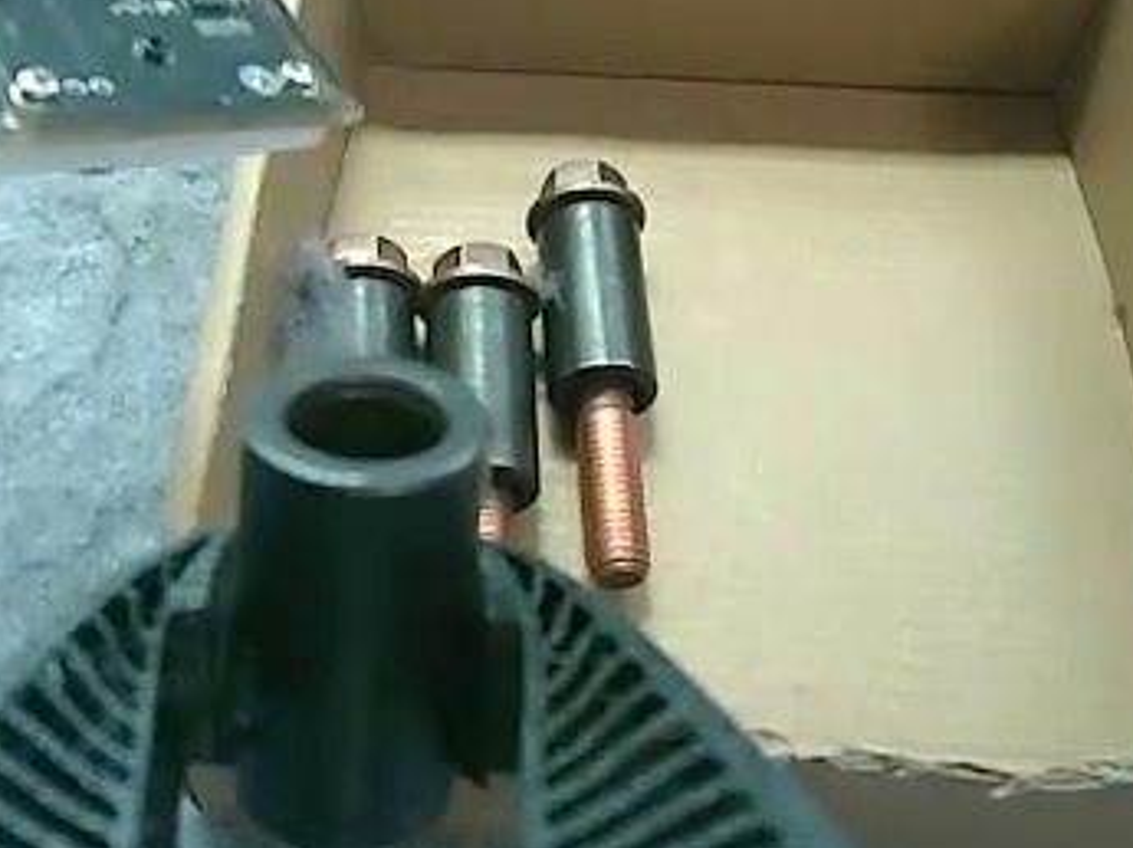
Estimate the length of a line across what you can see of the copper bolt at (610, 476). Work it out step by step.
Actual size ≈ 3.0 cm
Edges: (602, 392), (621, 585)
Size in the image = √((621 - 602)² + (585 - 392)²) = 194 px
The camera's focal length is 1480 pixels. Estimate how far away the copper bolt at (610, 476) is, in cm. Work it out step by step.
Depth = focal length × actual size / size in the image = 1480 × 3.0 / 194 = 22.9 cm
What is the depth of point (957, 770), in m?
0.16
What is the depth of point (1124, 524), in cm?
23.2
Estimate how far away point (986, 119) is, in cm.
28.3
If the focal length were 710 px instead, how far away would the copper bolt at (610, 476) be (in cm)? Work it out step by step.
Depth = focal length × actual size / size in the image = 710 × 3.0 / 194 = 11.0 cm
